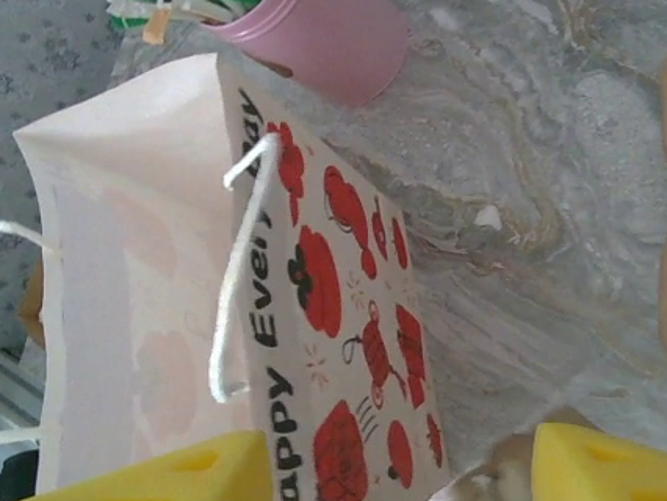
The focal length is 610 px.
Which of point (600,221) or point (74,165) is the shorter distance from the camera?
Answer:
Point (74,165).
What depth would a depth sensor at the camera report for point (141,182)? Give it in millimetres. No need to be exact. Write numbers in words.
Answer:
Two hundred eighty-nine millimetres.
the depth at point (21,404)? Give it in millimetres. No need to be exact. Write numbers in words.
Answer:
Seven hundred forty-seven millimetres.
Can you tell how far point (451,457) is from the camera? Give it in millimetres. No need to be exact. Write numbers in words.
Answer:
Four hundred thirty-nine millimetres.
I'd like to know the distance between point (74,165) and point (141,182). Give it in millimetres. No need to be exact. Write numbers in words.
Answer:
Thirty-three millimetres.
